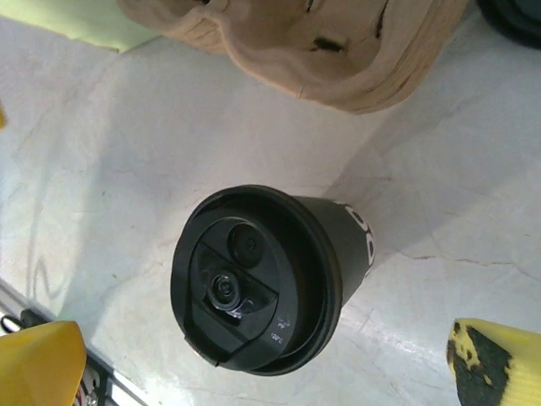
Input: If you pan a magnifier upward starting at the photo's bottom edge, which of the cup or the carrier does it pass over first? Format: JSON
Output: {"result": "the cup"}
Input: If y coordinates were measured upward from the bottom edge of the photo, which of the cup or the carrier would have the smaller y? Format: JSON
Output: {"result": "the cup"}
